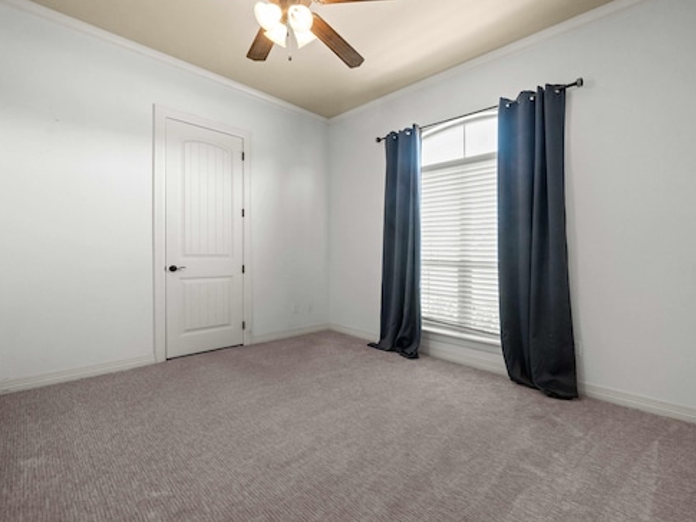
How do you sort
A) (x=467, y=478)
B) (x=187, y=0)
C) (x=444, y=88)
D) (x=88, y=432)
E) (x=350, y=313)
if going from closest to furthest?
1. (x=467, y=478)
2. (x=88, y=432)
3. (x=187, y=0)
4. (x=444, y=88)
5. (x=350, y=313)

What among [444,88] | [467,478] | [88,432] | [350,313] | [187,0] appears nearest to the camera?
[467,478]

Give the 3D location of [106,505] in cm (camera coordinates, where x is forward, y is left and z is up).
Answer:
(153, 98, -102)

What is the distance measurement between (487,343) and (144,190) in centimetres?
346

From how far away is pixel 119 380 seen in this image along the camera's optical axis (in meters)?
3.04

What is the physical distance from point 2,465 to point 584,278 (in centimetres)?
361

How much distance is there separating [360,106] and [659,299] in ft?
12.1

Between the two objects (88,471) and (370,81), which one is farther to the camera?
(370,81)

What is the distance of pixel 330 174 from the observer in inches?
193

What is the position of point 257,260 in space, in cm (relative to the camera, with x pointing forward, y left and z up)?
(427, 103, 0)

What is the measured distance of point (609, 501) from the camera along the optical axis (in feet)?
4.42

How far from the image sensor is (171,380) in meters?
3.03

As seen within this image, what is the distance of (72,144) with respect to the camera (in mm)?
3116

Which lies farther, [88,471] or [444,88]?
[444,88]

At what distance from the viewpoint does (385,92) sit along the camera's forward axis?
401 centimetres

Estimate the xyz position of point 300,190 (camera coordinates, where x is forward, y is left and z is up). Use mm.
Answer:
(4664, 577, 915)

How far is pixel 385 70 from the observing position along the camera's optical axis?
11.5 feet

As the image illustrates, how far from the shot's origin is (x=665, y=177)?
2094 mm

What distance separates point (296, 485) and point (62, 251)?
272 centimetres

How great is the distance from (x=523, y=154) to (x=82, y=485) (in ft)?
11.0

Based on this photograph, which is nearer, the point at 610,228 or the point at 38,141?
the point at 610,228

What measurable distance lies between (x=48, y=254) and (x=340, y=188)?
2985mm

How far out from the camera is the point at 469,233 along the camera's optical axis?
3.28 meters
